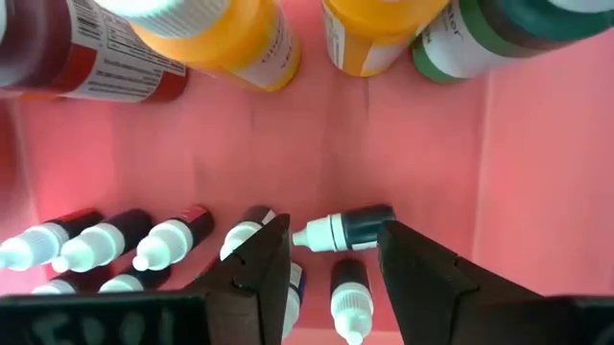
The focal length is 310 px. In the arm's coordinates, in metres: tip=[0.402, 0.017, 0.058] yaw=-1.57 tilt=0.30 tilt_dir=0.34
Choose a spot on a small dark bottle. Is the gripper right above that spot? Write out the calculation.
Small dark bottle: at (345, 228)
Spot straight below the gripper: (339, 214)
Offset right in the picture ≈ 0.003 m
Offset up in the picture ≈ -0.006 m
Picture right, in the arm's axes = (cos(yaw), sin(yaw)) = (cos(-1.57), sin(-1.57)) = (0.001, -1.000)
Picture up, in the arm's axes = (-sin(yaw), cos(yaw)) = (1.000, 0.001)
Move = offset right × picture right + offset up × picture up = 0.003 × (0.001, -1.000) + (-0.006) × (1.000, 0.001) = (-0.006, -0.003) m
Goal = tip + move = (0.402, 0.017) + (-0.006, -0.003) = (0.396, 0.014) m
Distance to move = √((-0.006)² + (-0.003)²) = 0.007 m
Lined up (within 0.02 m)? 0.007 < 0.02, so yes
